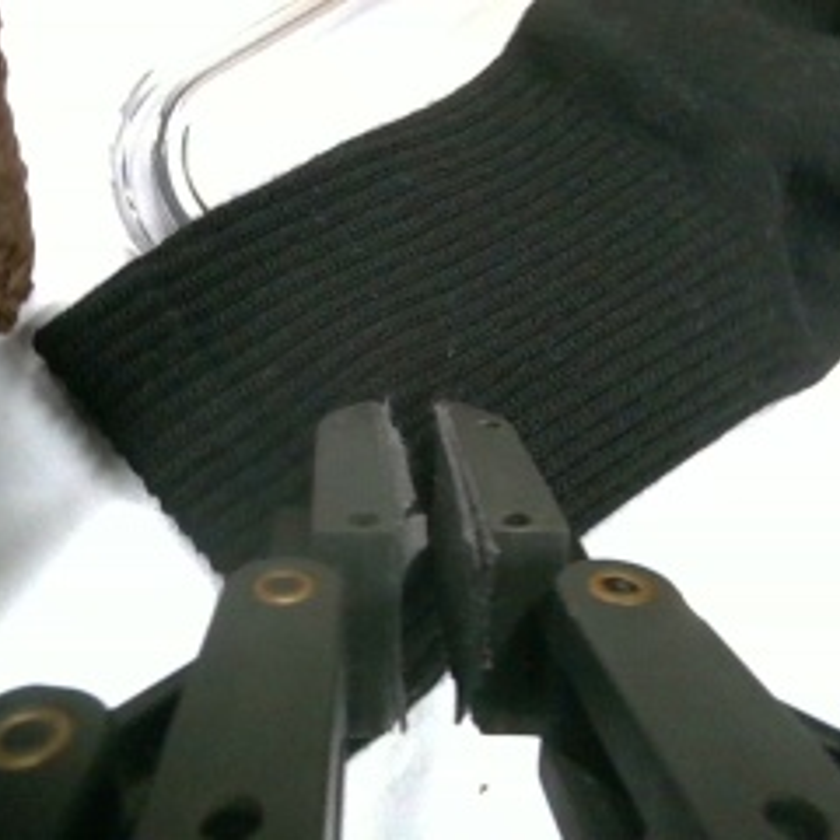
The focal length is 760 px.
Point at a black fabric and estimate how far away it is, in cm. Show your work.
Pixel: (561, 257)
Edge pixels: (422, 114), (653, 477)
Apparent span = √((653 - 422)² + (477 - 114)²) = 430 px
Actual span ≈ 6.6 cm
Depth = focal length × actual span / apparent span = 760 × 6.6 / 430 = 11.7 cm
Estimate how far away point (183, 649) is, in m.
0.103
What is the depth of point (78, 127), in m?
0.123
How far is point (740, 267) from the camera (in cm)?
12.3
